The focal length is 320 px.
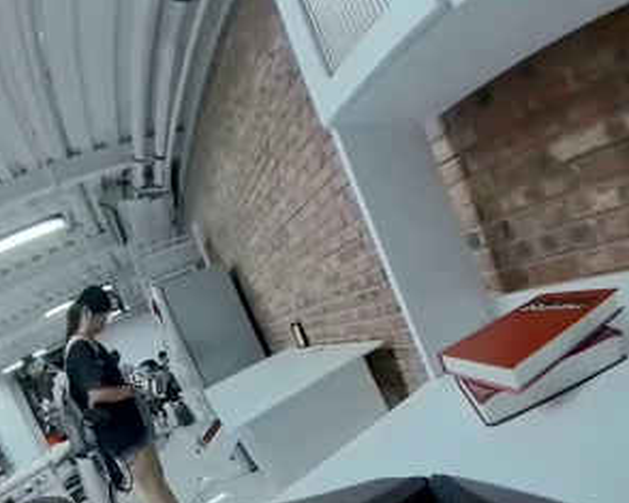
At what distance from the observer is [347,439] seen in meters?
0.951

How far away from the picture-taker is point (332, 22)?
49.0 centimetres

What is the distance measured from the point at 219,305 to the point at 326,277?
1.215 meters

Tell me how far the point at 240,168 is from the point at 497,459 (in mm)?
1744

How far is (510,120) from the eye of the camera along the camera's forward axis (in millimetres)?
545

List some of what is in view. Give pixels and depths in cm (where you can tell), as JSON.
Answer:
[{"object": "person", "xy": [103, 399]}, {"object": "red book", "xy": [538, 343], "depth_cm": 30.3}]

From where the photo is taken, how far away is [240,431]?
869mm

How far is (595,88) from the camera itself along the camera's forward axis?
39.2 cm

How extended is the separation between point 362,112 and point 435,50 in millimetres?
159

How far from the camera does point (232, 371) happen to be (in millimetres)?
2179

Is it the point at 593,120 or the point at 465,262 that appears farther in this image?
the point at 465,262

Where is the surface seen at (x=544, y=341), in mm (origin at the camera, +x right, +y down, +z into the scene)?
(257, 97, 297)

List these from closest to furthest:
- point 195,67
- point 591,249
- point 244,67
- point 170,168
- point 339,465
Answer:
point 339,465, point 591,249, point 244,67, point 195,67, point 170,168

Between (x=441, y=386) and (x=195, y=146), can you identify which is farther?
(x=195, y=146)

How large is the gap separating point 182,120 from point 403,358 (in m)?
2.331

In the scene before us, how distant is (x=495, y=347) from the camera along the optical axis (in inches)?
13.95

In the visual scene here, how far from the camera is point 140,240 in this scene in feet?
11.643

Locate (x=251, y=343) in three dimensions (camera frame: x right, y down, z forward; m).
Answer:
(-0.454, 0.619, 2.283)
